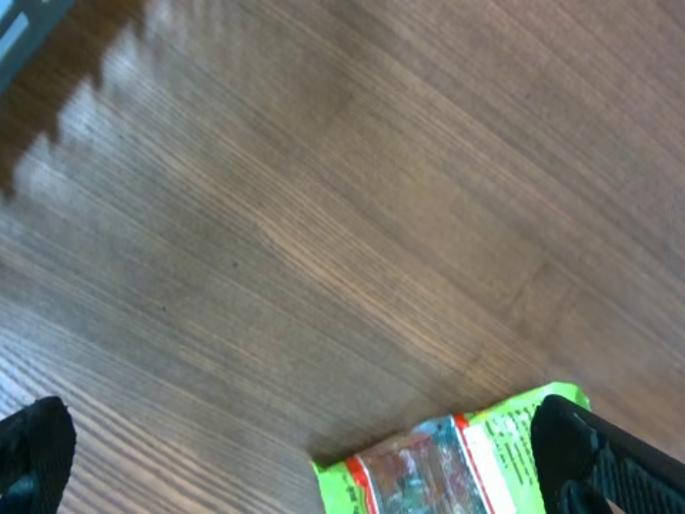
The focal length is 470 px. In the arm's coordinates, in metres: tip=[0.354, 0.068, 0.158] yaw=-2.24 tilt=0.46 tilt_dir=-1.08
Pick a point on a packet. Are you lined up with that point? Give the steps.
Packet: pixel (454, 469)
Spot straight below the gripper: (244, 307)
Gap right in the image ≈ 0.120 m
Gap up in the image ≈ -0.094 m
Image right, in the arm's axes = (cos(yaw), sin(yaw)) = (cos(-2.24), sin(-2.24)) = (-0.620, -0.784)
Image up, in the arm's axes = (-sin(yaw), cos(yaw)) = (0.784, -0.620)
Move = gap right * image right + gap up * image up = 0.120 * (-0.620, -0.784) + (-0.094) * (0.784, -0.620) = (-0.148, -0.036) m
Target = tip + move = (0.354, 0.068) + (-0.148, -0.036) = (0.206, 0.032) m
Length of the move = sqrt((-0.148)^2 + (-0.036)^2) = 0.152 m
Lined up (within 0.02 m)? 0.152 >= 0.02, so no
